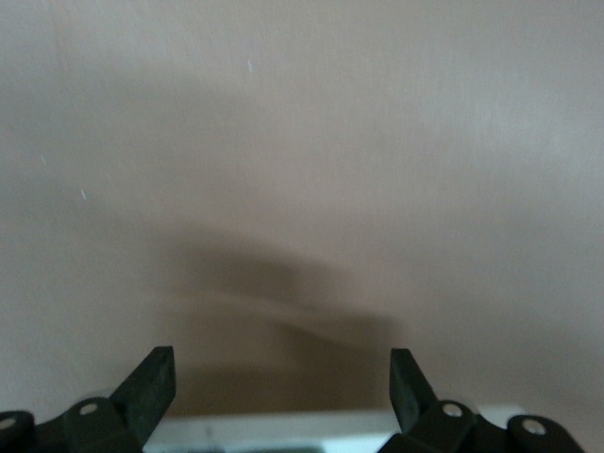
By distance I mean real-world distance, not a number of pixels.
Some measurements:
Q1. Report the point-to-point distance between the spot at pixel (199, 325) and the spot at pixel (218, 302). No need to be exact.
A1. 19 millimetres

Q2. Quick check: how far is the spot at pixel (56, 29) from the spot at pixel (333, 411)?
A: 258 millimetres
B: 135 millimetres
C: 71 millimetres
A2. A

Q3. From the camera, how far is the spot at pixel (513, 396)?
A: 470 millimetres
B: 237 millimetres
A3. B

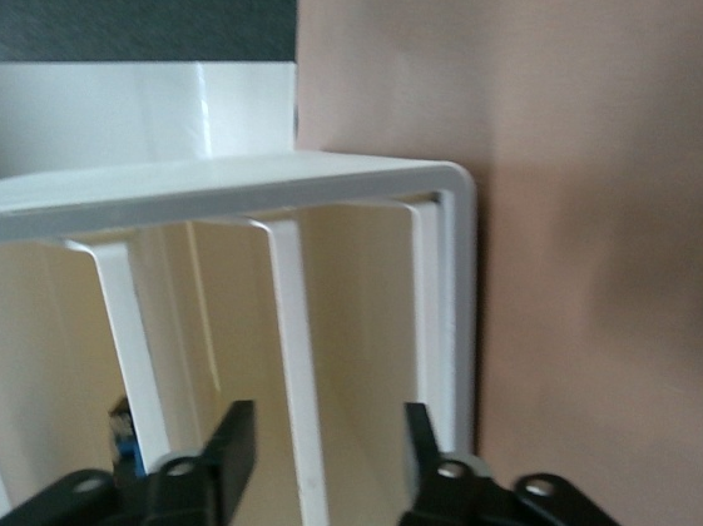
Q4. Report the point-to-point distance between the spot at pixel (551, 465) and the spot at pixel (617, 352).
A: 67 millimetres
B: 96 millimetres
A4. A

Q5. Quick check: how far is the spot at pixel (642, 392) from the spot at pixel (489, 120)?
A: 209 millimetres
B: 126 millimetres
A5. B

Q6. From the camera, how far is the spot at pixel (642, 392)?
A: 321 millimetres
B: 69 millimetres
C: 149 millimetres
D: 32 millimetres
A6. C

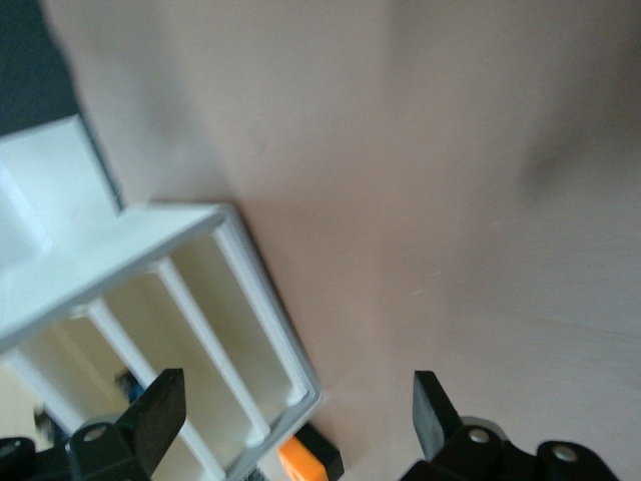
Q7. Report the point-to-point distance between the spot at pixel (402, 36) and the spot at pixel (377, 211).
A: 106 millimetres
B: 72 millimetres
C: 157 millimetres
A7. A

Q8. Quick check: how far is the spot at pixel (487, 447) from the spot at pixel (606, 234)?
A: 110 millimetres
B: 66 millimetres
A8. A

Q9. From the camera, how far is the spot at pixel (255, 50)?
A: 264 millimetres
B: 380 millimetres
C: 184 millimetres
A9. A

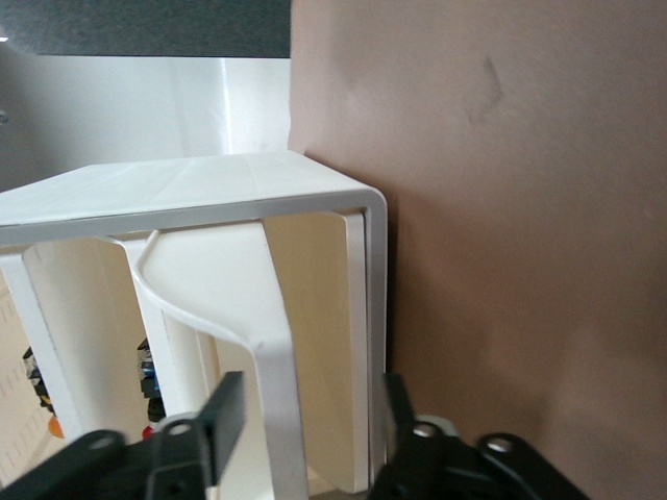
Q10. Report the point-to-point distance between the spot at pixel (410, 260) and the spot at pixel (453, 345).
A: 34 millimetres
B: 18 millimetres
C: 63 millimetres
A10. C

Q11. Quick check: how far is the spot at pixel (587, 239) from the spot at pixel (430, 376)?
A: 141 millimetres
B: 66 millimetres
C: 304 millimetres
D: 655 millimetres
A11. A

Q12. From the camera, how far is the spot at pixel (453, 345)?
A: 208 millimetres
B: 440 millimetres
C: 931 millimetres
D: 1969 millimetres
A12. A

